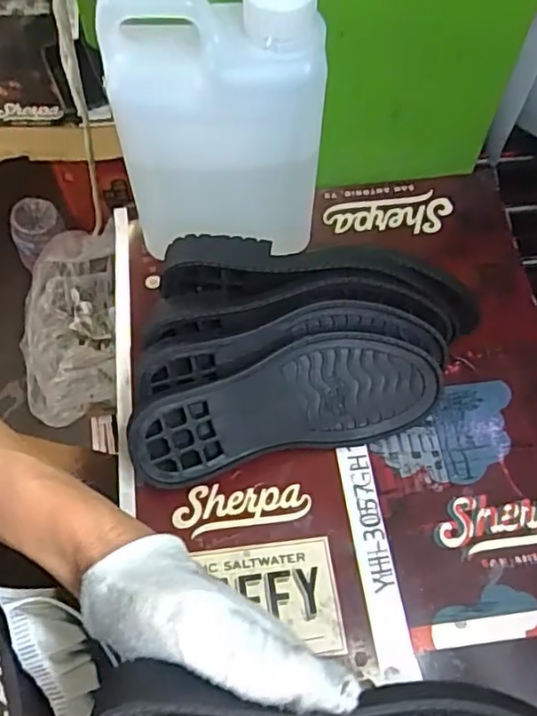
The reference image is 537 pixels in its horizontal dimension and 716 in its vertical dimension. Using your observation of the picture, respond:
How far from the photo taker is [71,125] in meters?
1.16

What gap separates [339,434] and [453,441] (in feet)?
0.27

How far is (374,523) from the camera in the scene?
1.315 feet

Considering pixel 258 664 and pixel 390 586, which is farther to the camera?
pixel 390 586

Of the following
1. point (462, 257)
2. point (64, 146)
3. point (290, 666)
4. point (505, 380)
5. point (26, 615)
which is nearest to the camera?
point (290, 666)

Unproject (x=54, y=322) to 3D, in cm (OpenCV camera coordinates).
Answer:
(-39.4, -6.4, 116.7)

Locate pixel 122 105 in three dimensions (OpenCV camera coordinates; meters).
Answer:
(-0.086, -0.147, 0.380)

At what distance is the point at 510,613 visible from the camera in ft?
1.20

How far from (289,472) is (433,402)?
0.11m

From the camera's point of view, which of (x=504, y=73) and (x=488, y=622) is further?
(x=504, y=73)

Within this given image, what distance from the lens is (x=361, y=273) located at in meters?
0.41

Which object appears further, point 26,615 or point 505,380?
point 505,380

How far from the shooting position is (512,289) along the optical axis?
0.50 m

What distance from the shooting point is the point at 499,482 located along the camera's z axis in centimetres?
41.6

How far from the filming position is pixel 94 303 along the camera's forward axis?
1.20 metres

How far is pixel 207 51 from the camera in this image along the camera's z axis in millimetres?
365

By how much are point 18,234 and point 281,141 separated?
104.5cm

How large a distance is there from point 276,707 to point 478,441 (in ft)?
0.92

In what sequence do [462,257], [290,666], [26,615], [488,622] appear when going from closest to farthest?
[290,666], [26,615], [488,622], [462,257]

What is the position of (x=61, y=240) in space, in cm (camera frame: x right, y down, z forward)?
(-40.1, -22.6, 124.1)

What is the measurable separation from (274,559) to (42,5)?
53.73 inches

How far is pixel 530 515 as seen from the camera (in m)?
0.40

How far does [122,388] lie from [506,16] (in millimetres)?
366
